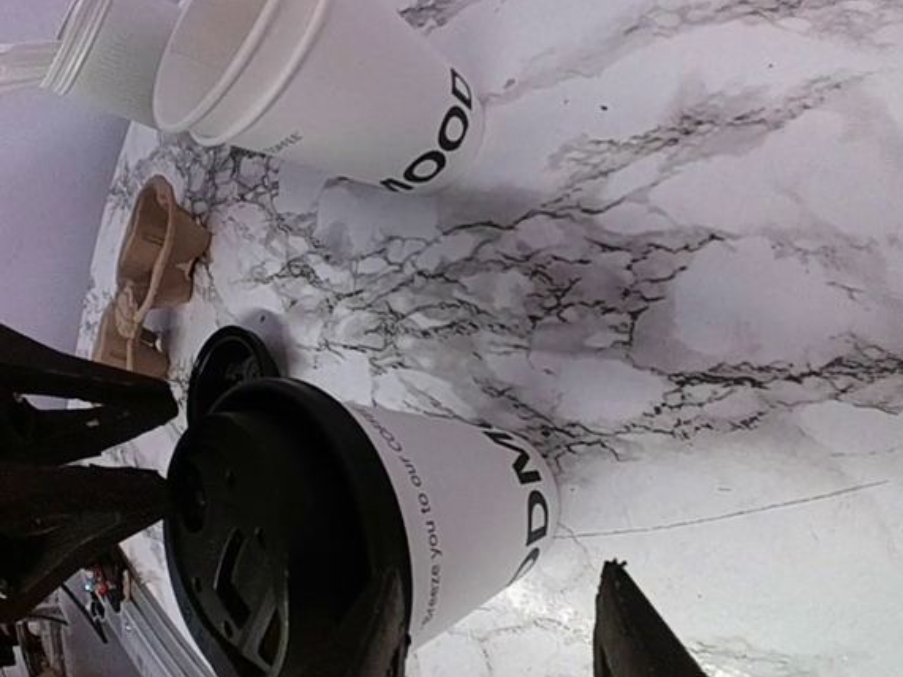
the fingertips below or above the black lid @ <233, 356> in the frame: below
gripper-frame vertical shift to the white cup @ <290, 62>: 0.09 meters up
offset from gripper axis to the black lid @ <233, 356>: 0.16 meters left, 0.07 meters down
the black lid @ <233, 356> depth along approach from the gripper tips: 0.21 meters
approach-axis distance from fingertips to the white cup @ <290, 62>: 0.10 meters
